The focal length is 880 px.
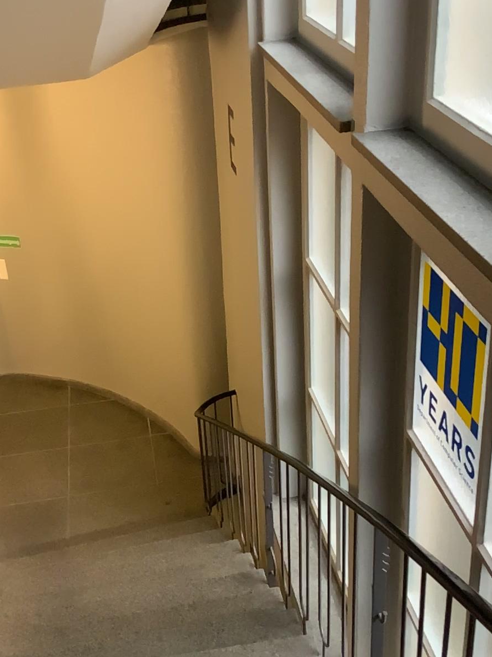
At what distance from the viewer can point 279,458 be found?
4.41 m

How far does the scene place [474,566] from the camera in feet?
9.39

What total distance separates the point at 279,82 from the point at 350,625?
2.45 metres

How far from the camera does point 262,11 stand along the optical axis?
442cm

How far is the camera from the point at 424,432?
10.2 feet

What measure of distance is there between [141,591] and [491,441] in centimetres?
281

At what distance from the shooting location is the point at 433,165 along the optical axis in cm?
262

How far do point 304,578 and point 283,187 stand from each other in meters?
2.03

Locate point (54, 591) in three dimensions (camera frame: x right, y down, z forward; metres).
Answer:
(-1.07, 1.46, 4.88)

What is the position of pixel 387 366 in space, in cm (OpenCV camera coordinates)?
(53, 14, 334)

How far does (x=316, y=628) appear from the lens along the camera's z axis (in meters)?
3.72

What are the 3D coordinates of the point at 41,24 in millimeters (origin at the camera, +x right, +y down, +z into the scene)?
(-910, -1352, 3894)

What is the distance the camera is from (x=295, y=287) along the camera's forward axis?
4780 millimetres

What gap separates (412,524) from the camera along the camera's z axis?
3518 mm

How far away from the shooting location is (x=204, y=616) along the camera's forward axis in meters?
4.35
